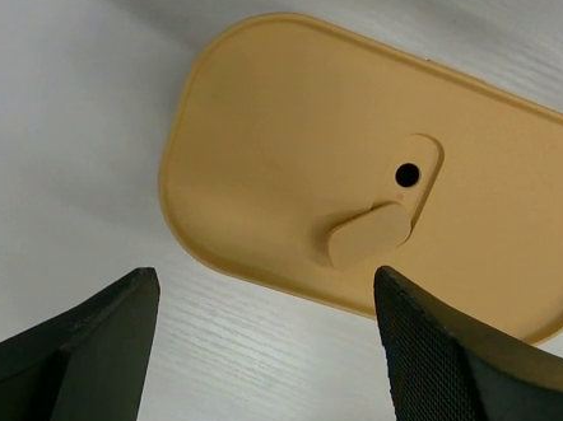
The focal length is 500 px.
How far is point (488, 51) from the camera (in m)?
0.231
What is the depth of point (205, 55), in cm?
17.8
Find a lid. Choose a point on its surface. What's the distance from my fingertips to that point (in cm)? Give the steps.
Where the fingertips would meet: pixel (261, 279), depth ≈ 14.9 cm
Lid: pixel (333, 157), depth ≈ 19.4 cm
Ahead = object depth − fingertip depth = 19.4 − 14.9 = 4.5 cm
Right of the fingertips ≈ 2.8 cm
Down from the fingertips ≈ -4.2 cm
Total distance = √(ahead² + right² + down²) = √(4.5² + 2.8² + (-4.2)²) = 6.8 cm
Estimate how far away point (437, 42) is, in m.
0.230
